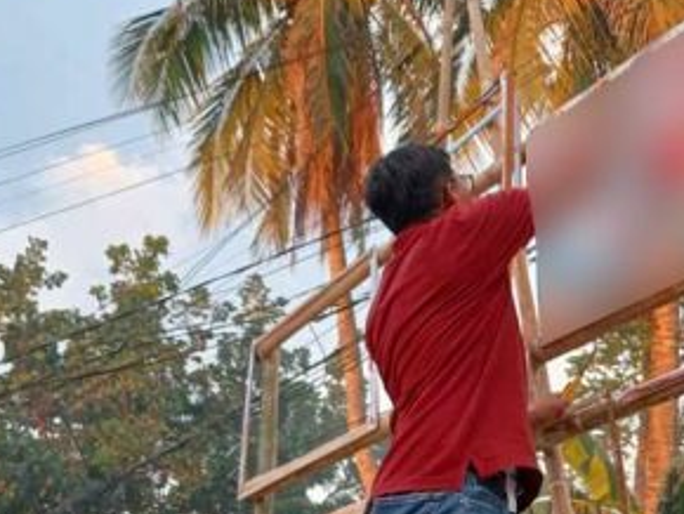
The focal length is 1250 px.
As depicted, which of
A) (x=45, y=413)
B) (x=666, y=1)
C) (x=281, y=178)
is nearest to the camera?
(x=666, y=1)

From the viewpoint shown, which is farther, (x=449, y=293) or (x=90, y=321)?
(x=90, y=321)

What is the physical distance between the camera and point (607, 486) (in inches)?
506

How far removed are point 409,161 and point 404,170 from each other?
29mm

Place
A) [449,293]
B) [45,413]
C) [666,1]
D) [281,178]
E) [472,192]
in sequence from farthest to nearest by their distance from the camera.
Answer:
1. [45,413]
2. [281,178]
3. [666,1]
4. [472,192]
5. [449,293]

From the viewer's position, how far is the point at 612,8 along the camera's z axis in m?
10.9

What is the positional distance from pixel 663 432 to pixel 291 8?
259 inches

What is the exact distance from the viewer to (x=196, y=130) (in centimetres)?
1476

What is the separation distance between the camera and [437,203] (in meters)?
2.99

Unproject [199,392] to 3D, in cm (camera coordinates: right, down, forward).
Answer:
(-275, 266, 2490)

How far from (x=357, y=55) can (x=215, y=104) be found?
1.71 meters

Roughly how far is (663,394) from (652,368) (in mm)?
8953

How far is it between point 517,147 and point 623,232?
0.63m

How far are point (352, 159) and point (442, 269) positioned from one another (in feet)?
37.9

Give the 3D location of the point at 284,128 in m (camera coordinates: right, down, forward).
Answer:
(-0.62, -1.41, 14.41)

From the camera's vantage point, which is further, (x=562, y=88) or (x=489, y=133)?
(x=562, y=88)

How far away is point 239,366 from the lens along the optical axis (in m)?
25.2

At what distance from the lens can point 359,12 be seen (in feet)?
46.8

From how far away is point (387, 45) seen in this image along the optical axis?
1486cm

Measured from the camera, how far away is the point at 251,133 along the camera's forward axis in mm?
14202

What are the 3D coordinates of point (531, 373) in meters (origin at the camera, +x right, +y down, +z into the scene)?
(0.50, 0.31, 3.27)

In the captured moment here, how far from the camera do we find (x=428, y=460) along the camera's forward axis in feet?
8.46

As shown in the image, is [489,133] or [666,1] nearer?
[489,133]
